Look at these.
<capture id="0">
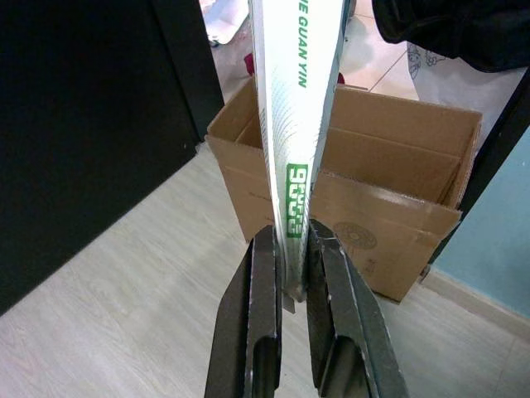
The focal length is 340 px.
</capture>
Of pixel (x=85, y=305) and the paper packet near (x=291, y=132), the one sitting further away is pixel (x=85, y=305).
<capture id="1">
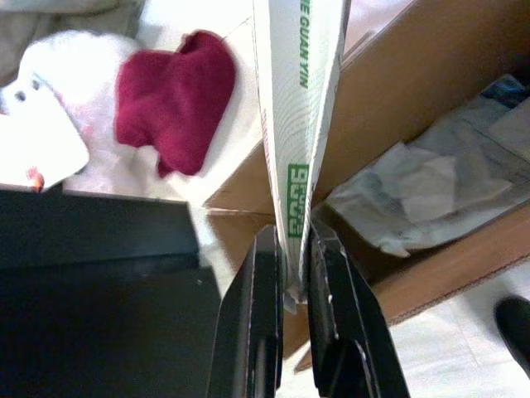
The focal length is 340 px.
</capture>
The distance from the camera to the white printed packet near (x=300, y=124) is 76 millimeters.
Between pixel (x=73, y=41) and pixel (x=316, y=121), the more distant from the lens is pixel (x=73, y=41).
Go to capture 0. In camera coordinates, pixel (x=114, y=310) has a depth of 838 millimeters.
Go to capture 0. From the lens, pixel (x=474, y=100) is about 704 millimeters away.
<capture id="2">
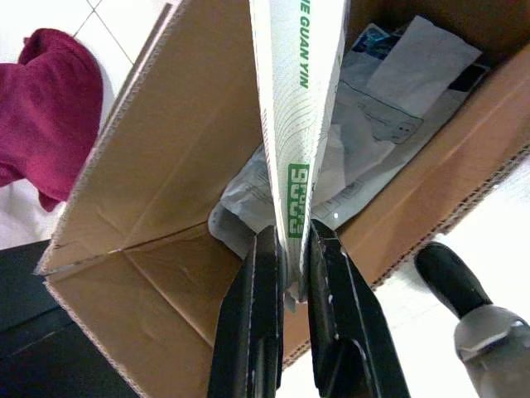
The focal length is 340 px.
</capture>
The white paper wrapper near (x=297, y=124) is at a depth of 77 millimeters.
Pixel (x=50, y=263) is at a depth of 270 millimeters.
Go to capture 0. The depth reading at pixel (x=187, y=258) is 904 millimeters.
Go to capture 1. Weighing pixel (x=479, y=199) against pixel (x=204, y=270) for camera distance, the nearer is pixel (x=479, y=199).
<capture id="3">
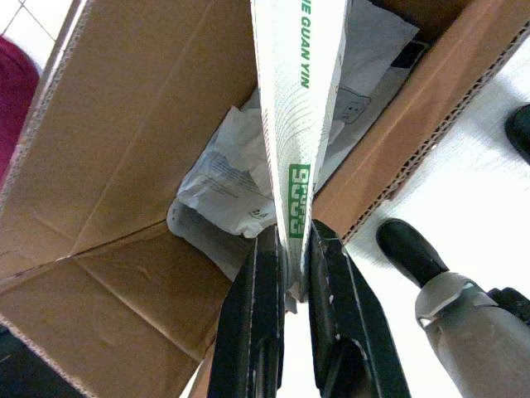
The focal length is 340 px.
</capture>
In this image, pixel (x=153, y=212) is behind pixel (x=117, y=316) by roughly 131 millimeters.
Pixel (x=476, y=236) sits 553 millimeters from the camera.
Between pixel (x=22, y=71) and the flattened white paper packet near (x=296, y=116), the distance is 830 millimeters.
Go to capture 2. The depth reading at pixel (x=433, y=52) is 405 millimeters.
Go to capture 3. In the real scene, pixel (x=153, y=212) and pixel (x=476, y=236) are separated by 506 millimeters, point to point.
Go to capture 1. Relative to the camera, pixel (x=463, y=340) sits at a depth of 570 millimeters.
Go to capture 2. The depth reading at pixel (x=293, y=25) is 73 millimeters.
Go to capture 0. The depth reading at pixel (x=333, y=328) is 67 millimeters.
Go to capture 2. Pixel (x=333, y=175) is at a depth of 400 millimeters.
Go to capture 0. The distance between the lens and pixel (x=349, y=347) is 65 millimeters.
